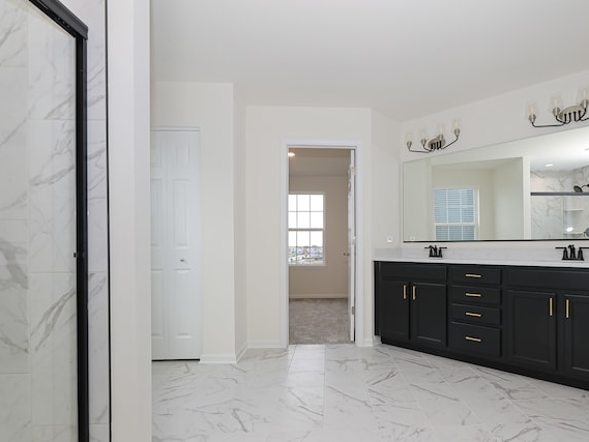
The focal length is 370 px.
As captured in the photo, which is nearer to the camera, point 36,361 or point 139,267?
point 36,361

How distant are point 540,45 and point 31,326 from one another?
330 cm

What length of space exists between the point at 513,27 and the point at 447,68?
0.63 metres

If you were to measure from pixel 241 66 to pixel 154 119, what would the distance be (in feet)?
3.14

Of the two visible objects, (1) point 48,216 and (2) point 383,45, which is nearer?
(1) point 48,216

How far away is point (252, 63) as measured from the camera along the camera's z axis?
9.59 ft

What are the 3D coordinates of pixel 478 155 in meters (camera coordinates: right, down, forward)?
(1.85, -0.65, 3.66)

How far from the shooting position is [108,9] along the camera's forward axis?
4.45ft

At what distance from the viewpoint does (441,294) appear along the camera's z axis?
11.1 ft

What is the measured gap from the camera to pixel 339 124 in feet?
12.7

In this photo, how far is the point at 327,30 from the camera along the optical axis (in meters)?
2.44

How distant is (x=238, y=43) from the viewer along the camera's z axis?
264cm

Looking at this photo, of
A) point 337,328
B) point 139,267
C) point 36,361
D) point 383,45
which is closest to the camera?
point 36,361

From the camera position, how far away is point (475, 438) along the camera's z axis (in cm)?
200

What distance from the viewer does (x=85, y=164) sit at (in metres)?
1.30

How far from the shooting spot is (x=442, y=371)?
9.99 feet

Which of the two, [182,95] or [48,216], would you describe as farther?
[182,95]

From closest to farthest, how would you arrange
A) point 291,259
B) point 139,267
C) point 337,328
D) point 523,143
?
point 139,267
point 523,143
point 337,328
point 291,259

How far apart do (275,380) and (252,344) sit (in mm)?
907

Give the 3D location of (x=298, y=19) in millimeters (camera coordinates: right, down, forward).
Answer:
(27, -1269, 2326)

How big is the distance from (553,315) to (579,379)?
47cm

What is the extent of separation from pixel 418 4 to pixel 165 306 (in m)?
3.03

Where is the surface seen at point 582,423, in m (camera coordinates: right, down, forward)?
(1.69, 1.19, 2.13)
